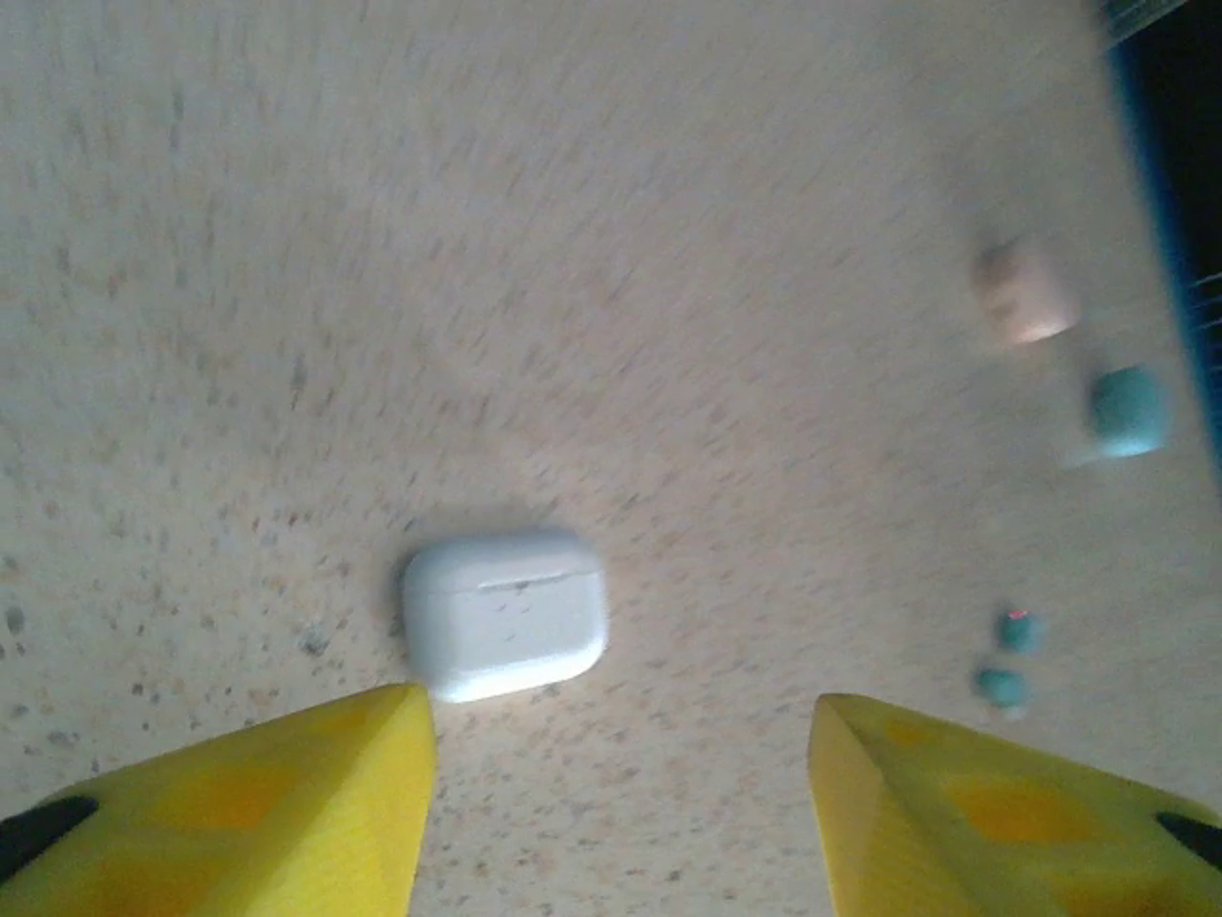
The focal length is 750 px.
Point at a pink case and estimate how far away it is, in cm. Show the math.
Position in the image: (1026, 293)
Edges: (998, 244), (1045, 338)
Size in the image = sqrt((1045 - 998)**2 + (338 - 244)**2) = 105 px
True size ~ 5.9 cm
Depth = focal length * true size / size in the image = 750 * 5.9 / 105 = 42.1 cm
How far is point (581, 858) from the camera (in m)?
0.22
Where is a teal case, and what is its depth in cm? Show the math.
Position in the image: (1127, 409)
Edges: (1118, 369), (1135, 453)
Size in the image = sqrt((1135 - 1118)**2 + (453 - 369)**2) = 86 px
True size ~ 5.4 cm
Depth = focal length * true size / size in the image = 750 * 5.4 / 86 = 47.1 cm
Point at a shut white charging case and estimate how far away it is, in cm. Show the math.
Position in the image: (505, 616)
Edges: (404, 626), (605, 604)
Size in the image = sqrt((605 - 404)**2 + (626 - 604)**2) = 202 px
True size ~ 5.8 cm
Depth = focal length * true size / size in the image = 750 * 5.8 / 202 = 21.5 cm
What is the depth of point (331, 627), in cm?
19.9
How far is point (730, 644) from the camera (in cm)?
27.0
